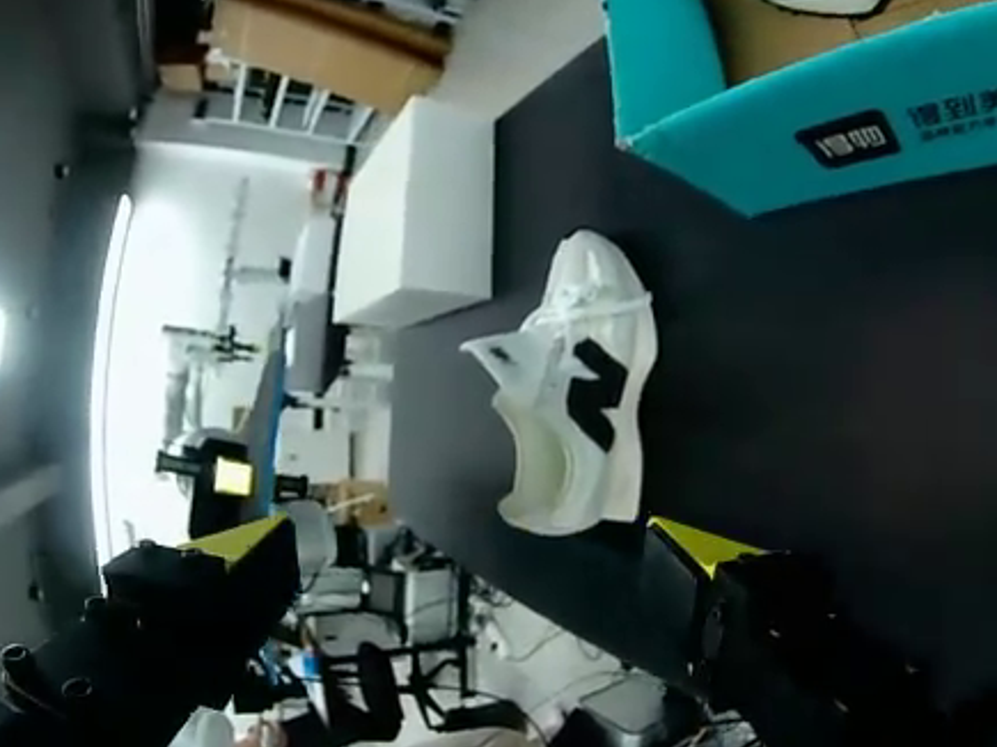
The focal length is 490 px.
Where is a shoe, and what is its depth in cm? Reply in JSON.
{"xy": [569, 374], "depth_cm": 40.6}
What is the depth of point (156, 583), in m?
0.064
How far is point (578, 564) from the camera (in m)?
0.479
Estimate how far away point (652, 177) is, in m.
0.435
